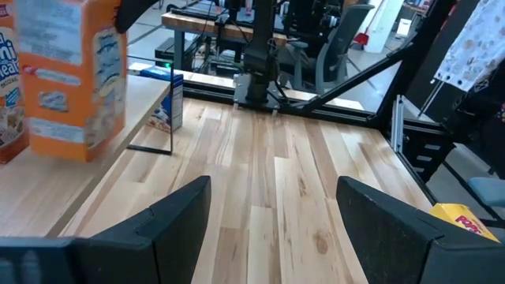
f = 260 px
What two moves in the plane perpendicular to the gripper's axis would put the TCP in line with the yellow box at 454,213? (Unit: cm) 22.8 centimetres right, then 12.4 centimetres down
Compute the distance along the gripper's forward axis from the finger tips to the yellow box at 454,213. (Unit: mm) 159 millimetres
